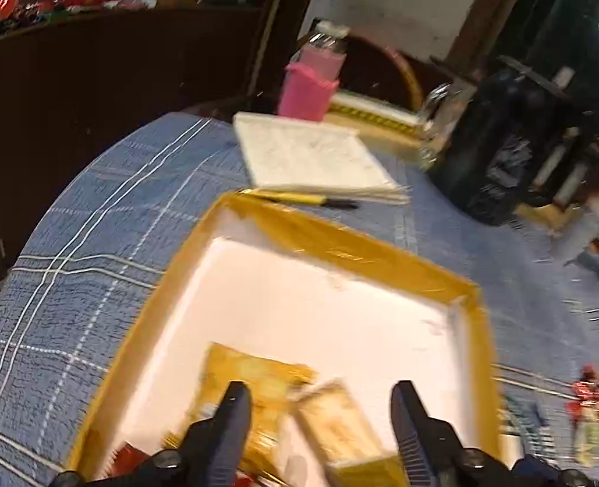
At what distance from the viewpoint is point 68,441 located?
14.6 cm

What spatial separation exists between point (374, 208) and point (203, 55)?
121.8 centimetres

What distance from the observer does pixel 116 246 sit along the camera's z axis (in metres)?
0.266

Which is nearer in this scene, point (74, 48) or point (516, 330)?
point (516, 330)

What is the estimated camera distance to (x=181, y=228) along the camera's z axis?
295 millimetres

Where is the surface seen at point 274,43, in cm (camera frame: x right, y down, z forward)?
(-13.4, -99.4, 158.3)

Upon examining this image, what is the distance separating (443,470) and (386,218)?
0.348 metres

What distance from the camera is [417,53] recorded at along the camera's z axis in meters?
1.485

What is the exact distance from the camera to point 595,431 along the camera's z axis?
22.2 cm

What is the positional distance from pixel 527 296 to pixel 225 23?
4.609 feet

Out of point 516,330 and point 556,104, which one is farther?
point 556,104

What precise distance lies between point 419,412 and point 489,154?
44.3 centimetres

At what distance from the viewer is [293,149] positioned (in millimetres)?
446

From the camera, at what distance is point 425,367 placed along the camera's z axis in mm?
252

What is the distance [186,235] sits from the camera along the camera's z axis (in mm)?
288

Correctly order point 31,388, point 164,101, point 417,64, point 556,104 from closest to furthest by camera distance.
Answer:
point 31,388, point 556,104, point 164,101, point 417,64

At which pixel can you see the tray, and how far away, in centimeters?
(338,242), 28.8 centimeters

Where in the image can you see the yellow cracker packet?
(251, 399)

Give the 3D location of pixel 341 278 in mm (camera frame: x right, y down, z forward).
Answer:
(35, 29, 297)
